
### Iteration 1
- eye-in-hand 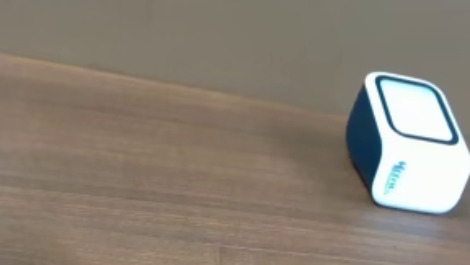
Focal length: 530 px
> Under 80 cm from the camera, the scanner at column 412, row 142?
Yes.
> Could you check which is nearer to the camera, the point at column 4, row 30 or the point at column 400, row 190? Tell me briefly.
The point at column 400, row 190 is nearer the lens.
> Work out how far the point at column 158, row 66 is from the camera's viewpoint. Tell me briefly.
I'd say 61.7 cm.

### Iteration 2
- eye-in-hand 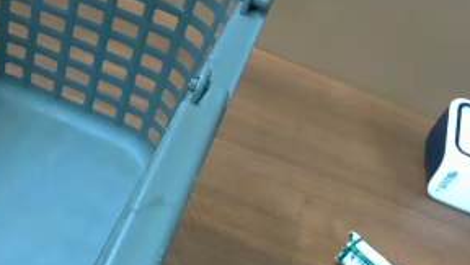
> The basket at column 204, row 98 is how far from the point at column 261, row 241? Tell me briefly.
They're about 36.2 cm apart.
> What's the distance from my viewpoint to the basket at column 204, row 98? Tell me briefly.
19.9 cm.
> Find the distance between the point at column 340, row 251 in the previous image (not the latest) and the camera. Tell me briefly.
Somewhere near 42.5 cm.

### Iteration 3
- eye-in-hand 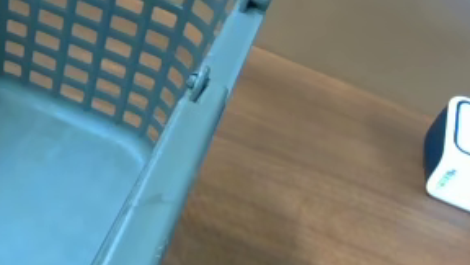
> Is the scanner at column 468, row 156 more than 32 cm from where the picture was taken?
Yes.
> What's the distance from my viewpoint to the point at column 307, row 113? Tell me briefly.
Estimated at 73.1 cm.
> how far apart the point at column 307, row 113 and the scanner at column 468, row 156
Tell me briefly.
Estimated: 20.4 cm.
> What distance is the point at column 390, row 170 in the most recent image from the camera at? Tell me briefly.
Roughly 69.4 cm.
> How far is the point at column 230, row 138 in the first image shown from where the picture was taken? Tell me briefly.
Roughly 54.3 cm from the viewpoint.
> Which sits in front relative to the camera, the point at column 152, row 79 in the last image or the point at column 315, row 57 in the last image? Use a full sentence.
The closer one is the point at column 152, row 79 in the last image.
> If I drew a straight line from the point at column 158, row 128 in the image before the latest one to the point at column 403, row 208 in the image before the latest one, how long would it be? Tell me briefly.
I'd say 31.7 cm.
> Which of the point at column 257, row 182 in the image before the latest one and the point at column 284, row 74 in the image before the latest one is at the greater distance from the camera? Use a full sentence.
The farther one is the point at column 284, row 74 in the image before the latest one.
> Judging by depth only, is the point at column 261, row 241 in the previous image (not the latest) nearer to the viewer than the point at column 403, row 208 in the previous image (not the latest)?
Yes.
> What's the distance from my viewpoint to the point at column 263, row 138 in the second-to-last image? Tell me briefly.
About 66.5 cm.
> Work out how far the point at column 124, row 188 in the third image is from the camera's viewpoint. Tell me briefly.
Looks like 50.3 cm.
